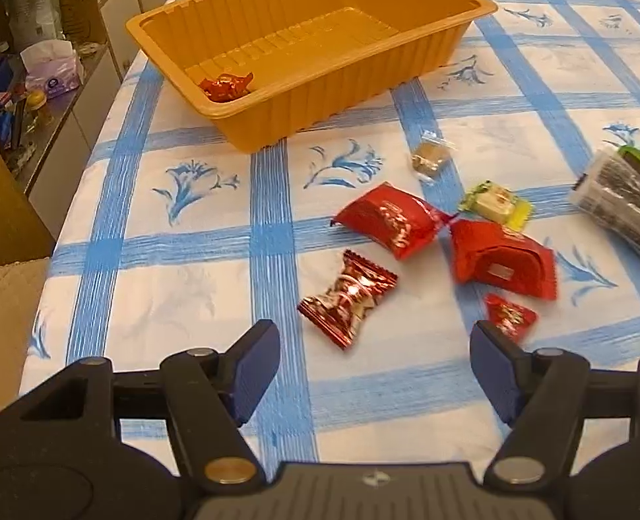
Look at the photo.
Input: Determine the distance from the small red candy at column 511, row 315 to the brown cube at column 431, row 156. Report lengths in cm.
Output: About 13.6 cm, straight-line.
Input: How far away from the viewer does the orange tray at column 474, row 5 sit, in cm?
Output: That's 37.6 cm.
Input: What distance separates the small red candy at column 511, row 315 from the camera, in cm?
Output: 24.6 cm, roughly.
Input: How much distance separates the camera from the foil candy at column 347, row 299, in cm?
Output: I'd say 26.3 cm.
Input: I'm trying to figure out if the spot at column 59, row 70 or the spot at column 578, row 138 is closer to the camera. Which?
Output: The spot at column 578, row 138 is nearer the lens.
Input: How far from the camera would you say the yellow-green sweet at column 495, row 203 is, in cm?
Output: 30.2 cm, roughly.
